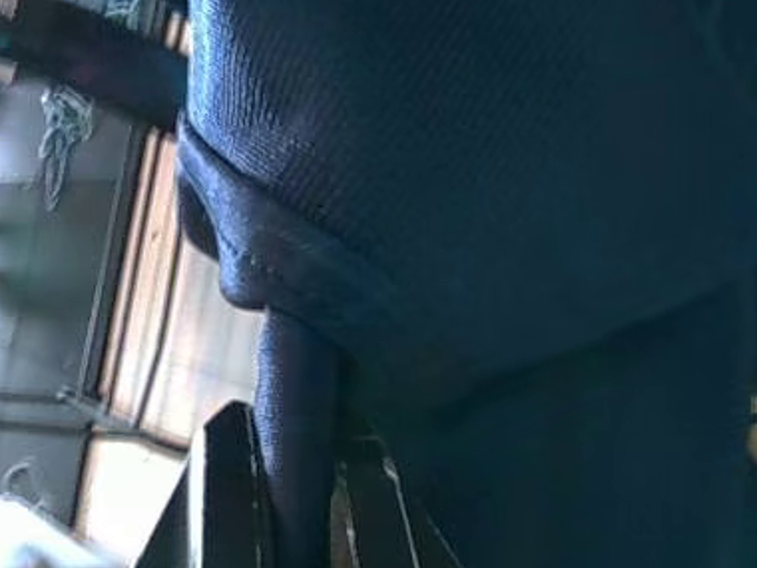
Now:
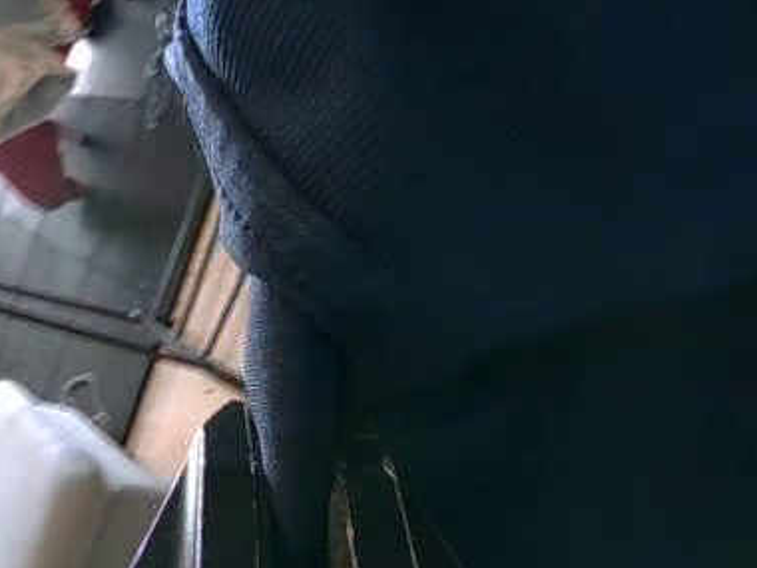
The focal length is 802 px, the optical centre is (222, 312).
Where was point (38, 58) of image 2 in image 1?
out of view
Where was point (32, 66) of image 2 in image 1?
out of view
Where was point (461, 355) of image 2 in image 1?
on the gripper
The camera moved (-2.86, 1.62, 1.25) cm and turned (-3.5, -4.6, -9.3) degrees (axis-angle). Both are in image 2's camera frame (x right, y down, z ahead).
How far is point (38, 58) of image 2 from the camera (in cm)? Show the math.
In image 1: out of view, so can't triangulate
Depth ≈ 101.4 cm
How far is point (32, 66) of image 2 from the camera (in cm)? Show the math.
In image 1: out of view, so can't triangulate
Depth ≈ 99.8 cm
